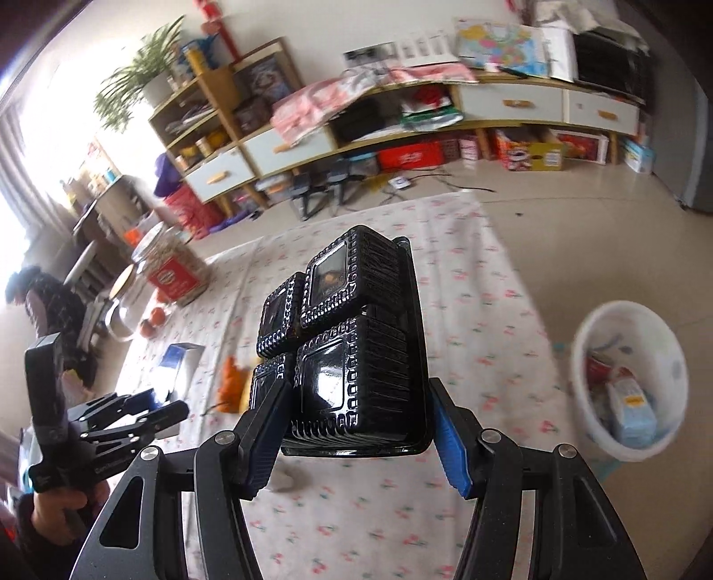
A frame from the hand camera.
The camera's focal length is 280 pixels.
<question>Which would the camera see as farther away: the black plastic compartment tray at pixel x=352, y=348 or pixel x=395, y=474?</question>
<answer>Pixel x=395, y=474</answer>
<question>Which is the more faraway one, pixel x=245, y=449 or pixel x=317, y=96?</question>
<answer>Pixel x=317, y=96</answer>
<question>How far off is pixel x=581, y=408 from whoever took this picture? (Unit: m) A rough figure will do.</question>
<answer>0.19 m</answer>
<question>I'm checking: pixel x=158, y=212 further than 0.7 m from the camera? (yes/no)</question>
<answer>Yes</answer>
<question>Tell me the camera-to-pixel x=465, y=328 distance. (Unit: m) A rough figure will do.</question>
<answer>0.27 m</answer>
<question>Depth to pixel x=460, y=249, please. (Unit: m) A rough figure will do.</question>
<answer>0.33 m</answer>
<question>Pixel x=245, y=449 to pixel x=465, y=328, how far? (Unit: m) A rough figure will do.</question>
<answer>0.24 m</answer>
